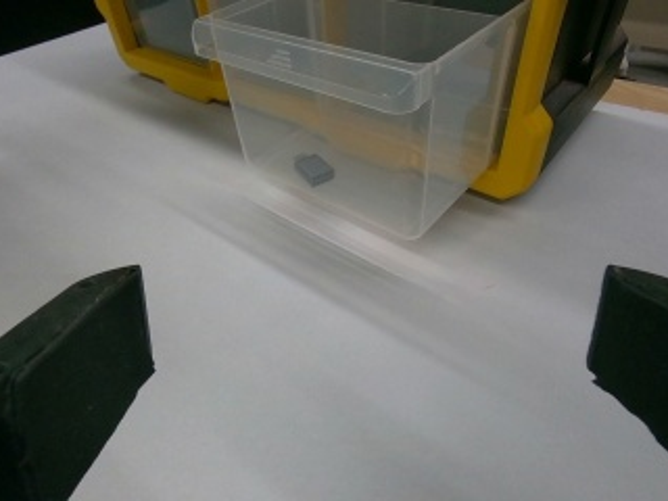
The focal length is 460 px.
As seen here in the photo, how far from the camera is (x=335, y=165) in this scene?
0.204 metres

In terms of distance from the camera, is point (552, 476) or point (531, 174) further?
point (531, 174)

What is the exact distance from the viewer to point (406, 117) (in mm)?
167

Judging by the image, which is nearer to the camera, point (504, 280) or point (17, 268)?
point (504, 280)

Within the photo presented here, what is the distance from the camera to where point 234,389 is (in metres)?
0.178

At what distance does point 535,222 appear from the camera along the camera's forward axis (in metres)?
0.240

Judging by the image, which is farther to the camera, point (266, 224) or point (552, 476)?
point (266, 224)

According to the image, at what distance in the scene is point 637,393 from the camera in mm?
70

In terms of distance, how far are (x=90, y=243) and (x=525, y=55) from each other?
24.0cm

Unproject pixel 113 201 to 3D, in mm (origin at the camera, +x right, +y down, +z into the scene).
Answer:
(-138, -31, 281)

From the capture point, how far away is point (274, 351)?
19.0cm

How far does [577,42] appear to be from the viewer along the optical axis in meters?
0.227

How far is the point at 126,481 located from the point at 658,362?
0.528ft

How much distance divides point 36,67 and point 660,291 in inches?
22.96

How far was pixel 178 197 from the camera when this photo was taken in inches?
11.01

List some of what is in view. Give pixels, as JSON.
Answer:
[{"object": "glossy clear plastic pulled-out drawer", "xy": [360, 109]}]

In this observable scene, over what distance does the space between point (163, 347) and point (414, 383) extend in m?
0.107

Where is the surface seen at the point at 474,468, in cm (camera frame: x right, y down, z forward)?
(4.7, 7.2, 15.0)
